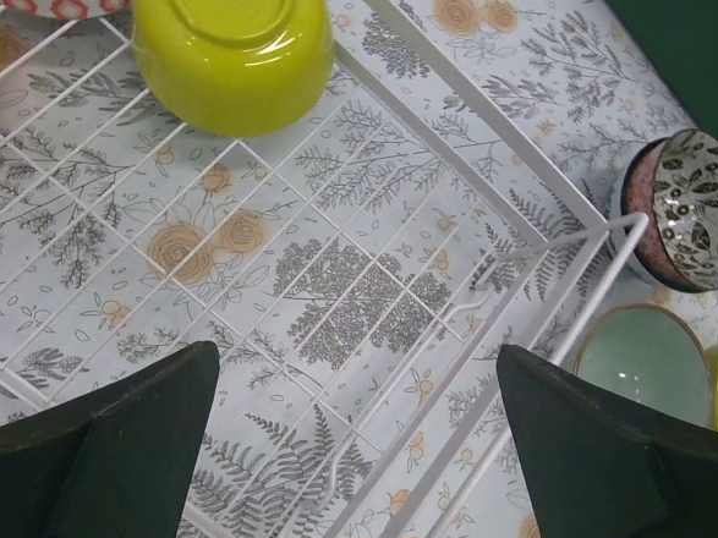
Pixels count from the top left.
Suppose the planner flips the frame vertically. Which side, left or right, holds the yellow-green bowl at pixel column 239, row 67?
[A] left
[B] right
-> [A]
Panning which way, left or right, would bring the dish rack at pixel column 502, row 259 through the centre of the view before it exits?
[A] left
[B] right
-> [B]
